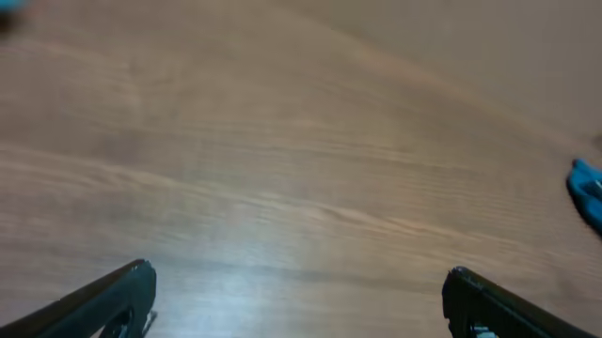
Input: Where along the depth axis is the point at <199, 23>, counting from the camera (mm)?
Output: The camera is 379 mm from the point at <199, 23>.
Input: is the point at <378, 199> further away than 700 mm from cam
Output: No
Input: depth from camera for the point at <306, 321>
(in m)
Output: About 0.249 m from the camera.
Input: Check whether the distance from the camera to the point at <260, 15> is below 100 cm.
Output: Yes
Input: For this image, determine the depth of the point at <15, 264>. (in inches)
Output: It's roughly 7.5 in from the lens.
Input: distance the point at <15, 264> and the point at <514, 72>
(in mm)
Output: It comes to 861 mm.
